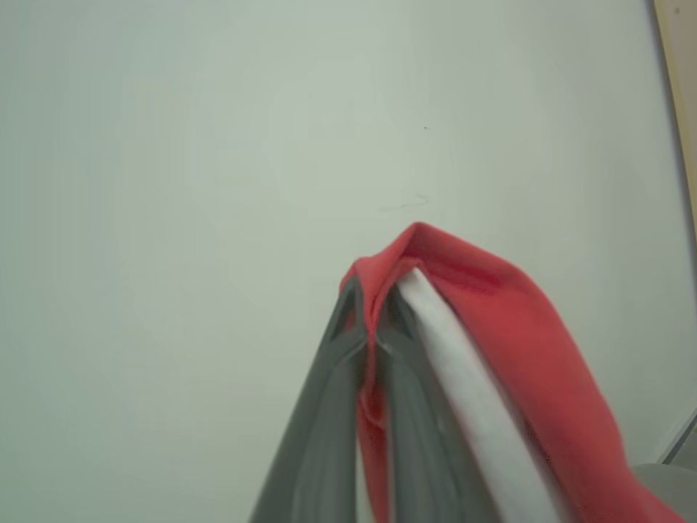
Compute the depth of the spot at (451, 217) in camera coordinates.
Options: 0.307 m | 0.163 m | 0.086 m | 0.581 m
0.581 m
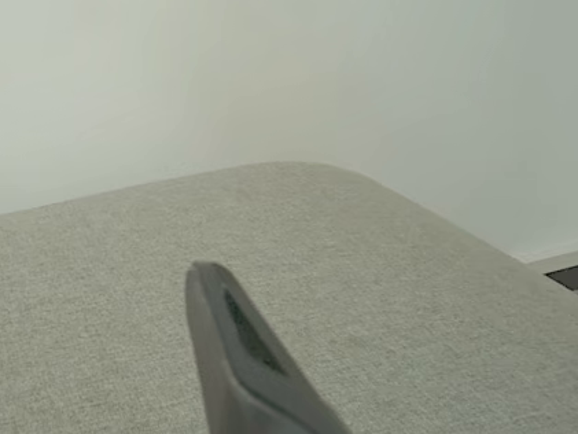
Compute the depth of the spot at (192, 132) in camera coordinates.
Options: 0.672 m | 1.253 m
0.672 m
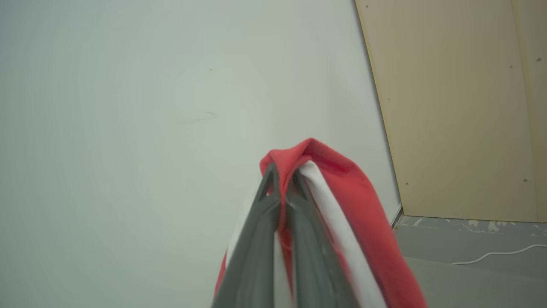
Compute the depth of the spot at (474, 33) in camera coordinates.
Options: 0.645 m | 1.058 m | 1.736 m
0.645 m
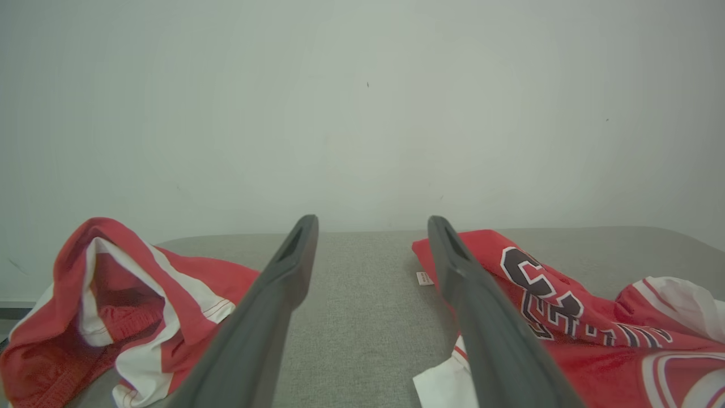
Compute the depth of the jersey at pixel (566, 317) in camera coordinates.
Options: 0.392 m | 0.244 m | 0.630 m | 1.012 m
0.244 m
